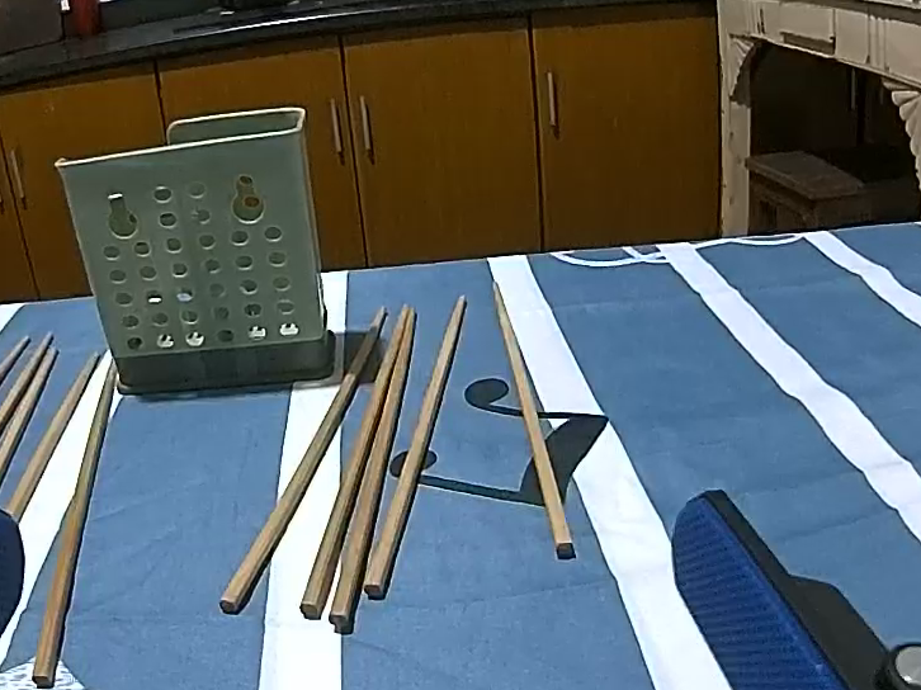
What's the camera's distance to the chopstick at pixel column 524, row 387?
[1] 0.612 m
[2] 1.417 m
[3] 0.931 m
[4] 0.402 m

4

Range to the perforated holder?
[1] 0.407 m
[2] 0.231 m

1

Judging by the image, how wide do you think the perforated holder is?
[1] 0.246 m
[2] 0.128 m

2

